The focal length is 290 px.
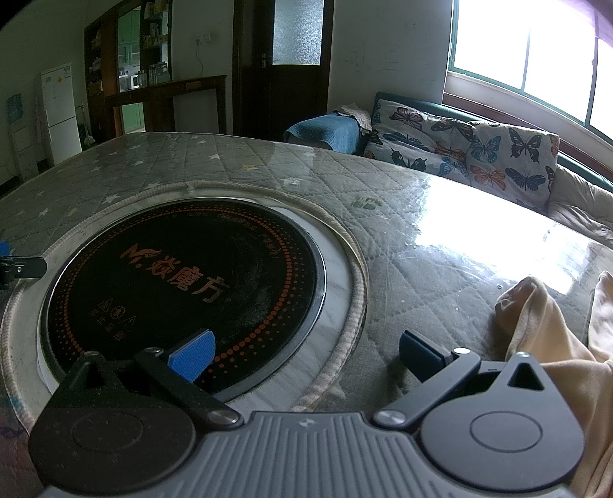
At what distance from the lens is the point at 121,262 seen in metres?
0.20

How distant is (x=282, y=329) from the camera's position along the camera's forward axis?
16.3 cm

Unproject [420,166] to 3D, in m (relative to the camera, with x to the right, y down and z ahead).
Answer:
(0.587, -0.507, 1.333)

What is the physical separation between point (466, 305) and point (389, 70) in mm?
1898

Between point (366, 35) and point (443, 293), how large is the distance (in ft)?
6.56

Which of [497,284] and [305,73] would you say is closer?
[497,284]

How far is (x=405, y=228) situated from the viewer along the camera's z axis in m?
0.26

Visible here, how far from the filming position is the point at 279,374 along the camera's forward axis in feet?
0.46

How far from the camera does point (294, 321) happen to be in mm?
168

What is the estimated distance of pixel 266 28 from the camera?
1.87m

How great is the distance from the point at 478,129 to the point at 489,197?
1.31m

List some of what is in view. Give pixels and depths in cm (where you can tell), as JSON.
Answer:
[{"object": "peach-coloured garment", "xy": [556, 337]}, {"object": "black round cooktop", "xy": [184, 284], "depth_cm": 18.9}]

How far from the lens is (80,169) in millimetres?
403

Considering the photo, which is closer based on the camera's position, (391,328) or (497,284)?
(391,328)

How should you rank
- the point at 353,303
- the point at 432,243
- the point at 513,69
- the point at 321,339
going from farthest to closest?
1. the point at 513,69
2. the point at 432,243
3. the point at 353,303
4. the point at 321,339

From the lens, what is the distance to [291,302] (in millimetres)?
181

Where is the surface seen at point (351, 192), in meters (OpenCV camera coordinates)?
(0.049, -0.081, 0.311)

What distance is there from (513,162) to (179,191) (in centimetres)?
164.9
